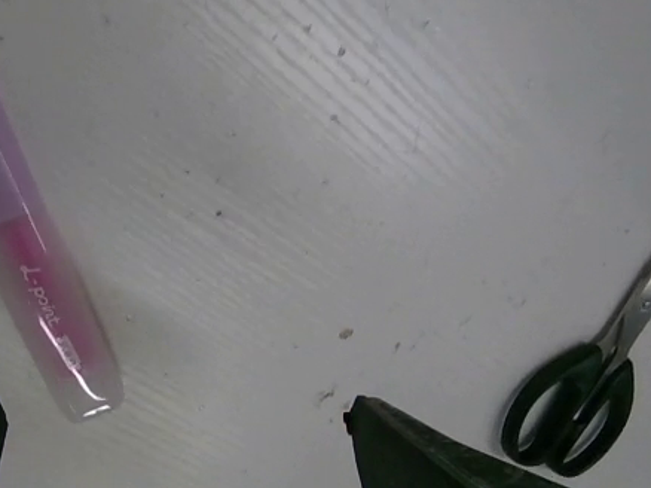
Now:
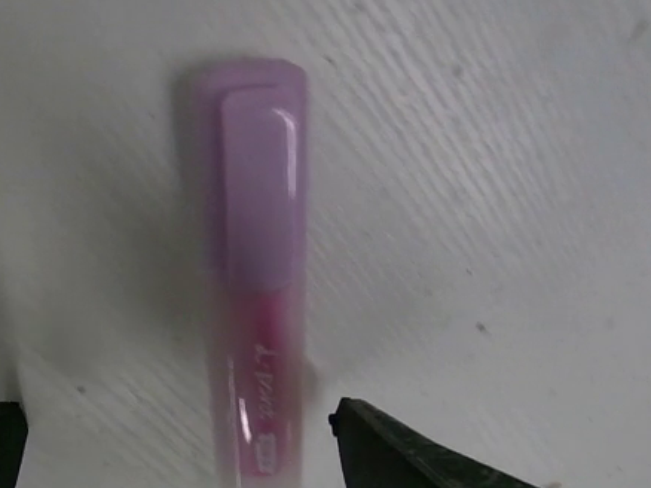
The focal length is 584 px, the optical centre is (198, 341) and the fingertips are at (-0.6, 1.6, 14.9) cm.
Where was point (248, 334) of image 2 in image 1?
[13, 260]
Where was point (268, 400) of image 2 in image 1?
[49, 309]
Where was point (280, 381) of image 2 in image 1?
[52, 291]
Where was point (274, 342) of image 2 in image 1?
[33, 261]
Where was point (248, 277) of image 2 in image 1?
out of view
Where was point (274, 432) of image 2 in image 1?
[66, 334]
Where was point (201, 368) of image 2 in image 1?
out of view
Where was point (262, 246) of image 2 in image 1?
out of view
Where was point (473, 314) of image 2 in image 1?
[208, 205]
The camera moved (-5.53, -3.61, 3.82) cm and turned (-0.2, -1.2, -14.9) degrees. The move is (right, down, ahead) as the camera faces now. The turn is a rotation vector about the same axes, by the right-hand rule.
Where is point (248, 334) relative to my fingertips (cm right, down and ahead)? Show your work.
Match in image 1: (13, 260)
Lens distortion: small
Without the rotation = (13, 260) rotated by (0.2, 1.2, 14.9) degrees = (53, 215)
Parallax in x = 53 − 248 = -195 px
Pixels from centre = 53 − 198 = -145 px
Depth = (focal length × move right − pixels from centre × move ahead) ÷ parallax = (584 × (-5.53) − (-145) × 3.82) ÷ (-195) = (-3229.52 − (-553.9)) ÷ (-195) = -2675.62 ÷ (-195) = 13.7 cm
Right of the camera = (x − centre x) × depth ÷ focal length = (248 − 198) × 13.7 ÷ 584 = 1.2 cm
Down from the camera = (y − centre y) × depth ÷ focal length = (334 − 341) × 13.7 ÷ 584 = -0.2 cm
From the fingertips = (right, down, depth) − fingertips = (1.2, -0.2, 13.7) − (-0.6, 1.6, 14.9) = (1.8, -1.8, -1.2) cm
Between the fingers? no
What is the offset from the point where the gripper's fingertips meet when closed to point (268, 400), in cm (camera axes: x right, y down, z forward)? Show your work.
Match in image 1: (49, 309)
Lens distortion: small
Without the rotation = (49, 309) rotated by (0.2, 1.2, 14.9) degrees = (75, 272)
Parallax in x = 75 − 268 = -193 px
Pixels from centre = 75 − 198 = -123 px
Depth = (focal length × move right − pixels from centre × move ahead) ÷ parallax = (584 × (-5.53) − (-123) × 3.82) ÷ (-193) = (-3229.52 − (-469.86)) ÷ (-193) = -2759.66 ÷ (-193) = 14.3 cm
Right of the camera = (x − centre x) × depth ÷ focal length = (268 − 198) × 14.3 ÷ 584 = 1.7 cm
Down from the camera = (y − centre y) × depth ÷ focal length = (400 − 341) × 14.3 ÷ 584 = 1.4 cm
From the fingertips = (right, down, depth) − fingertips = (1.7, 1.4, 14.3) − (-0.6, 1.6, 14.9) = (2.3, -0.2, -0.6) cm
Between the fingers? maybe
